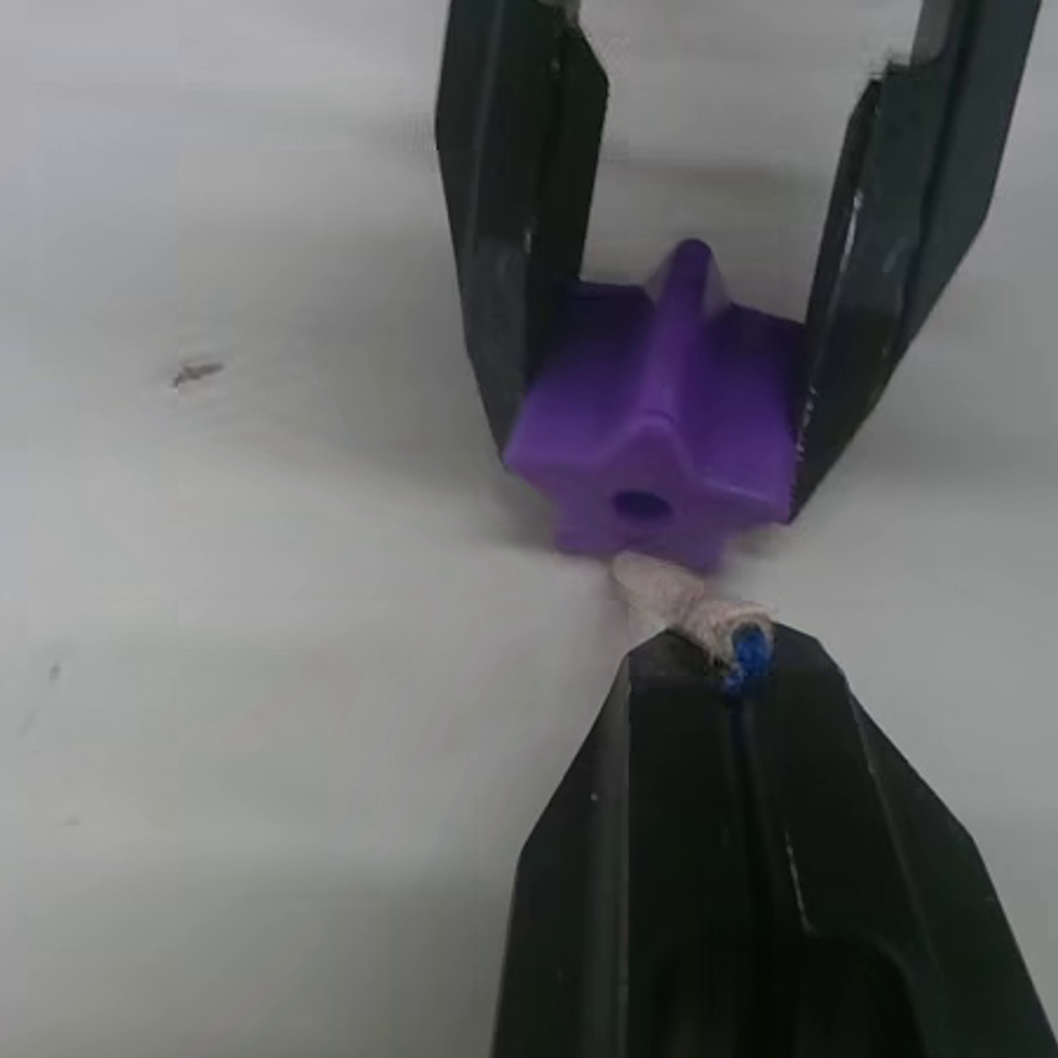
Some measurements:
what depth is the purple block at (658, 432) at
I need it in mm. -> Approximately 98 millimeters.
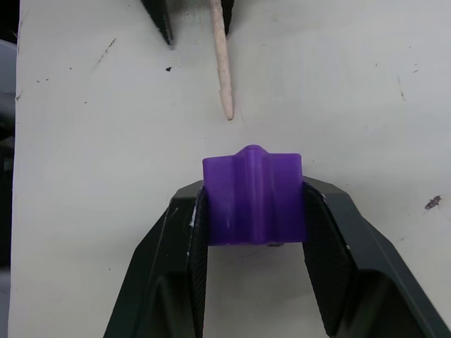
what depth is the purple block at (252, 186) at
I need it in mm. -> Approximately 82 millimeters.
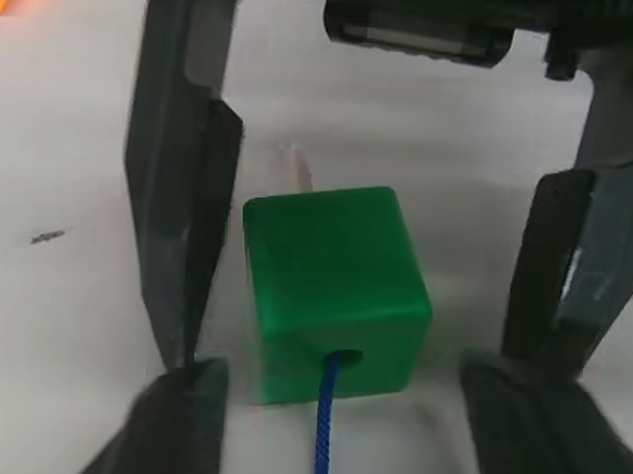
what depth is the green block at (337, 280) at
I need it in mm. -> Approximately 98 millimeters.
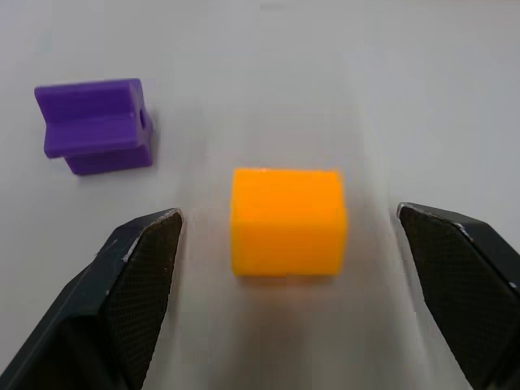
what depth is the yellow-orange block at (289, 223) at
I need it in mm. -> Approximately 81 millimeters.
